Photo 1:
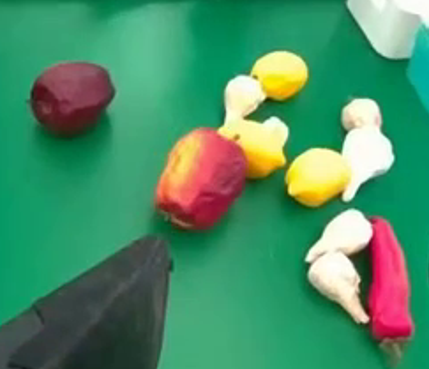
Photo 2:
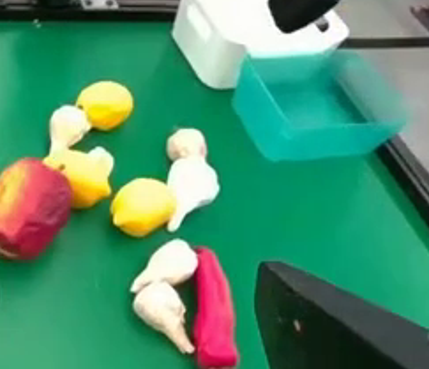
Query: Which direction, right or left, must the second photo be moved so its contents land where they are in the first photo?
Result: Right.
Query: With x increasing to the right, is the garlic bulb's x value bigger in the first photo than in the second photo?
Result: Yes.
